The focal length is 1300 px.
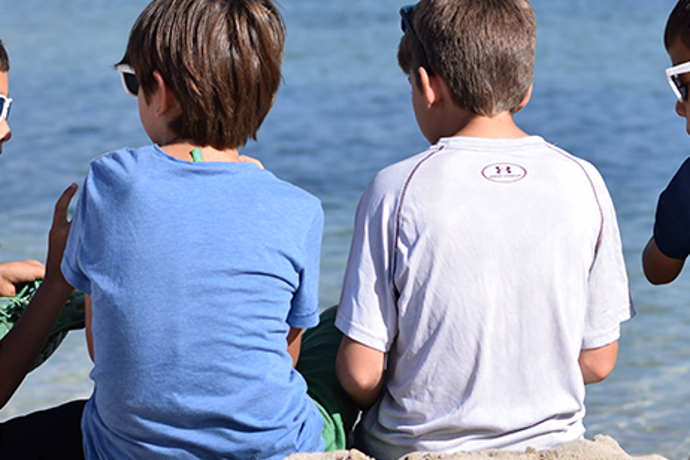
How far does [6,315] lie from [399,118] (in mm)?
8466

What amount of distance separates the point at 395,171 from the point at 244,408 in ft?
2.06

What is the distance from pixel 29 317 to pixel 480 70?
1188 millimetres

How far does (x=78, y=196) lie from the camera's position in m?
2.89

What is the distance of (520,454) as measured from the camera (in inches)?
113

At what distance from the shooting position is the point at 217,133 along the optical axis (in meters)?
2.93

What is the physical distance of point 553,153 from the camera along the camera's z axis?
117 inches

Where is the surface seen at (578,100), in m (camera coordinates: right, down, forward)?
(2.20, -1.21, 12.16)

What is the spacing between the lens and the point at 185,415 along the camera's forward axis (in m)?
2.85

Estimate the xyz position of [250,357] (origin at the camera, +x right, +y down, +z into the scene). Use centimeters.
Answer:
(-21, 28, 284)

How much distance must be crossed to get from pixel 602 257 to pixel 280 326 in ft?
2.53

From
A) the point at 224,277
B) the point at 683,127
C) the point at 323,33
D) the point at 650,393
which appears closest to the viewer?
the point at 224,277

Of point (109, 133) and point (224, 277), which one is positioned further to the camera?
point (109, 133)

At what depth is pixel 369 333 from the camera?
2.98 m

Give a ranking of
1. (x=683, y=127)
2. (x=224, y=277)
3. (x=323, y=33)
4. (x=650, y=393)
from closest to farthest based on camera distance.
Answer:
(x=224, y=277), (x=650, y=393), (x=683, y=127), (x=323, y=33)

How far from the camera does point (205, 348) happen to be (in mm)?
2796

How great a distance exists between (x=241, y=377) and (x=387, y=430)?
0.47m

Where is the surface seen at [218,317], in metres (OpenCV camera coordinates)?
(-0.27, 0.19, 2.80)

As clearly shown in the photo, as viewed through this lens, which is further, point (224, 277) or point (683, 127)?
point (683, 127)

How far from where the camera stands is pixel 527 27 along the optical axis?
3.07m

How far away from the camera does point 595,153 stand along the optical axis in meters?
9.84

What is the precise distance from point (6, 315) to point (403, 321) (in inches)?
39.9

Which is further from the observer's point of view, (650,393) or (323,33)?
(323,33)
